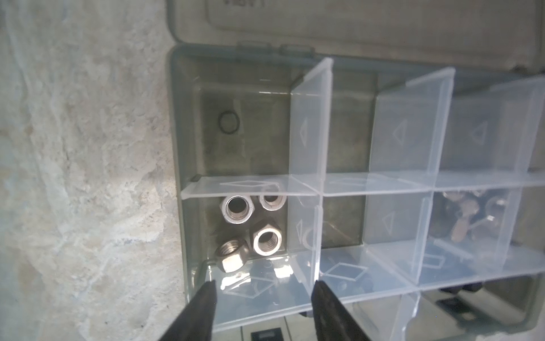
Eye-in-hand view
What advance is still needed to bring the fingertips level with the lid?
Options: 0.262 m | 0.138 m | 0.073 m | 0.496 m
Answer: 0.138 m
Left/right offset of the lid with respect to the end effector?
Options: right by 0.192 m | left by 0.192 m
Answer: right by 0.192 m
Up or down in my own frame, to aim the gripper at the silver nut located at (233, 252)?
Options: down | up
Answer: down
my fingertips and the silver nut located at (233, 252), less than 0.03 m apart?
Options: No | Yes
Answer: No
